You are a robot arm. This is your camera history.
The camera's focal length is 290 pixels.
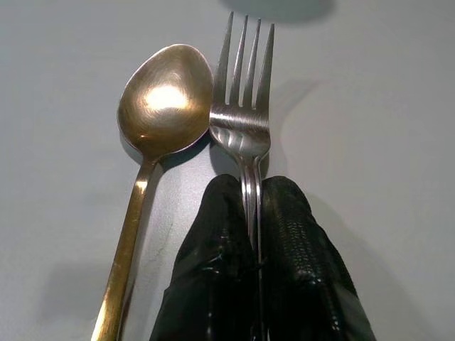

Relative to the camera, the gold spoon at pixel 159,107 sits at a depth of 12 cm.
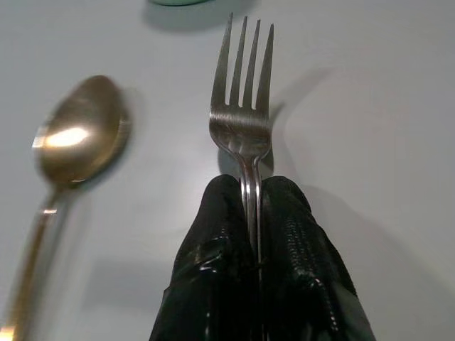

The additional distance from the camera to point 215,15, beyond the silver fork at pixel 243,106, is 6 cm.
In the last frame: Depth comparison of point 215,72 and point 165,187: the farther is point 215,72.
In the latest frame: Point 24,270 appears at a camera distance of 11 cm.
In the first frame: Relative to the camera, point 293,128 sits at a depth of 13 cm.
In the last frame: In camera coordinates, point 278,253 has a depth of 7 cm.
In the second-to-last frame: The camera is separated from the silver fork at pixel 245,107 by 12 cm.
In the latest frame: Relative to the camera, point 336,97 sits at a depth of 13 cm.
